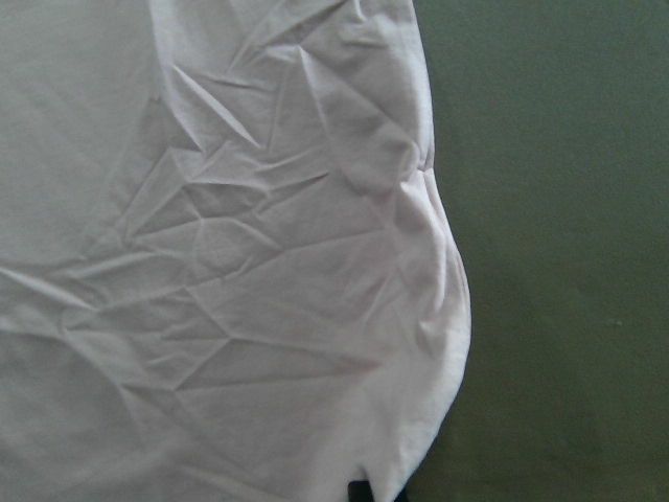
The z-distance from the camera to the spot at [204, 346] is 18.6 cm.
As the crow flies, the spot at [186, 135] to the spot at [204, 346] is 8.6 cm.
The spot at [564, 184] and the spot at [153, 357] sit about 17.0 cm from each other.
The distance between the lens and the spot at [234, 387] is 18.4 cm.
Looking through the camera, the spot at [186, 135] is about 19.8 cm away.
